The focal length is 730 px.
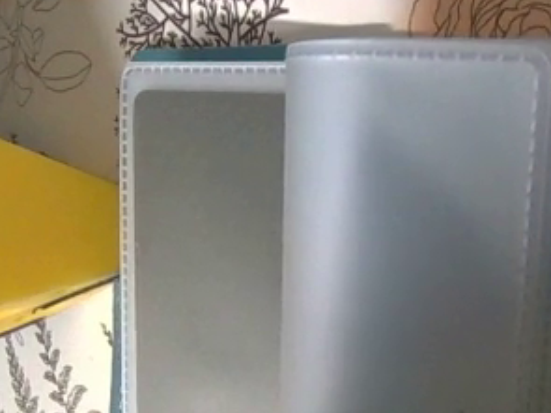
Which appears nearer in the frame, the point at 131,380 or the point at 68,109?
the point at 131,380

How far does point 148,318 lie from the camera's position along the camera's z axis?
128 mm

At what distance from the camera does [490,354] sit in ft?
0.263

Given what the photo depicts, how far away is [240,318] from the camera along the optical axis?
0.118m

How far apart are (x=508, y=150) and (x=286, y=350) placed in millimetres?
41

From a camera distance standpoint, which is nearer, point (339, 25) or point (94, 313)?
point (339, 25)

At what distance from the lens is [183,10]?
0.137 meters

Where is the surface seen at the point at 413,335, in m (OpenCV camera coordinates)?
(0.016, 0.015, 0.083)

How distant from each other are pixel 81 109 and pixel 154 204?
1.92 inches

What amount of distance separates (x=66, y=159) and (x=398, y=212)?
106mm

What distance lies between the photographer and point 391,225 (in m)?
0.083

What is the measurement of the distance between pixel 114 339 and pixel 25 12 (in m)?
0.077

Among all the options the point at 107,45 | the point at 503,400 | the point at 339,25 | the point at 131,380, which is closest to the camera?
the point at 503,400

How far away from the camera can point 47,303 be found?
14.4 cm

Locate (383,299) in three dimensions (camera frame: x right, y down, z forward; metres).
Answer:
(0.013, 0.011, 0.085)

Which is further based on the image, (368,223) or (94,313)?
(94,313)

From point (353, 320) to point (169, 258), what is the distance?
4.7 centimetres

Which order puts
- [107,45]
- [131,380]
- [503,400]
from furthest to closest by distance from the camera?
[107,45] > [131,380] > [503,400]

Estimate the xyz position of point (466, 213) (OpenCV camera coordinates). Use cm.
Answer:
(2.1, 0.1, 8.0)

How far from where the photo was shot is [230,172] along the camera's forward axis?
0.381 ft

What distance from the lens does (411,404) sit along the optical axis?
8.4 centimetres

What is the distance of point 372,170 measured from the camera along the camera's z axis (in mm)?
84

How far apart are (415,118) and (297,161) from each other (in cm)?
1.8
